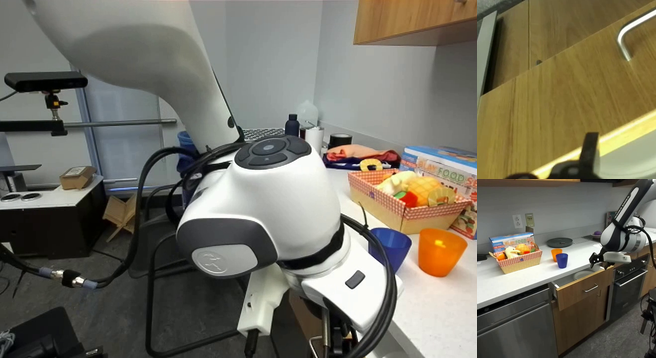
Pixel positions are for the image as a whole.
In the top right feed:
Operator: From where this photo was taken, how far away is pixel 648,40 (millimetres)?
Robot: 256 mm
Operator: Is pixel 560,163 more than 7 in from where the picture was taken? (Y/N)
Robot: N
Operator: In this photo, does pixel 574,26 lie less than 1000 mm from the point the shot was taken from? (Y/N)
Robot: Y
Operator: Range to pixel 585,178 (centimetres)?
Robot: 10.9 cm
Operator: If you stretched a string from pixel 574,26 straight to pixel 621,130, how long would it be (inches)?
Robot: 16.4 in
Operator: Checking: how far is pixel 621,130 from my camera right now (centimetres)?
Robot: 20.2 cm
